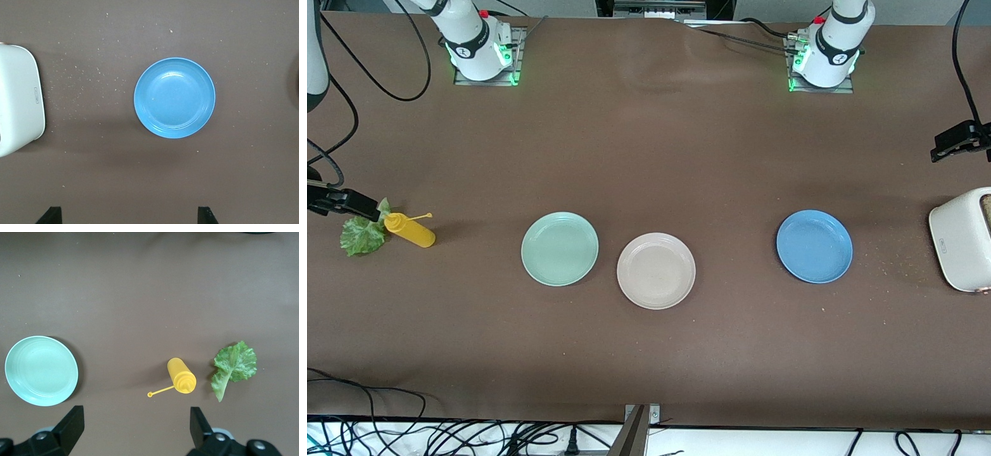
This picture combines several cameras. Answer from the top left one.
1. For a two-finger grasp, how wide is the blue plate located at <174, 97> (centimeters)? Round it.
I'd put it at 20 cm.
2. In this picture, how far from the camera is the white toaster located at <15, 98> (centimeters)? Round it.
Its depth is about 45 cm.
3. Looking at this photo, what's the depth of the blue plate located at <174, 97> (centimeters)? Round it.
The camera is 58 cm from the blue plate located at <174, 97>.
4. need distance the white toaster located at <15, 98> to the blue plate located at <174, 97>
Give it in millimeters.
About 351 mm.
